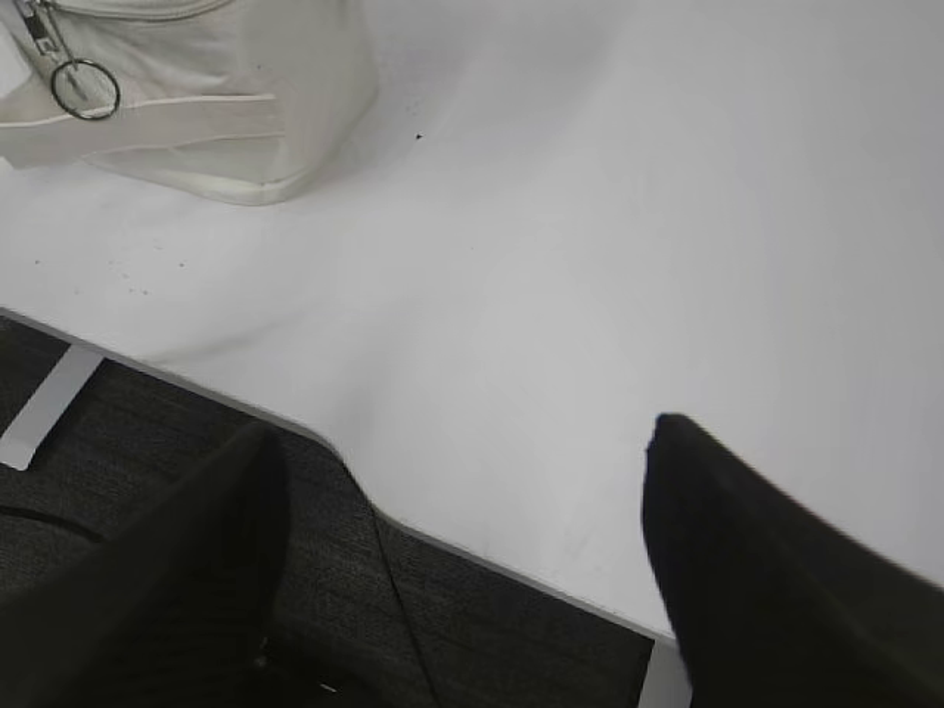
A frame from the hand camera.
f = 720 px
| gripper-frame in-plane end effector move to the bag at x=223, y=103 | Left: 11 cm and up: 3 cm. |
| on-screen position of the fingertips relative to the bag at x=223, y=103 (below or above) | Below. |
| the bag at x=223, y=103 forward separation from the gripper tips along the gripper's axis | 26 cm. |
